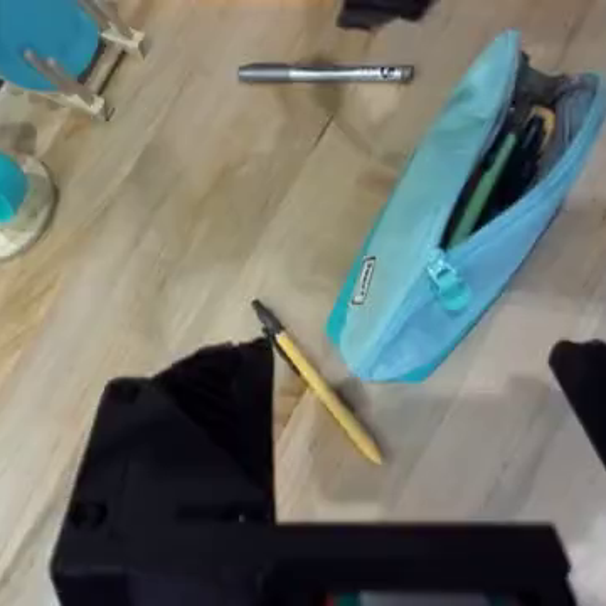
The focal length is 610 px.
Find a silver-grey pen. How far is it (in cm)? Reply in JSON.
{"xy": [255, 73], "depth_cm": 50.3}
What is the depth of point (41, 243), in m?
0.534
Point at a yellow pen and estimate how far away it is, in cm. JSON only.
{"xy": [325, 394], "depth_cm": 42.6}
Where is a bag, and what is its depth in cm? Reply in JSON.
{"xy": [426, 283], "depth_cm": 33.8}
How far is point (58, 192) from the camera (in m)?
0.541
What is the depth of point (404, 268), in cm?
34.7
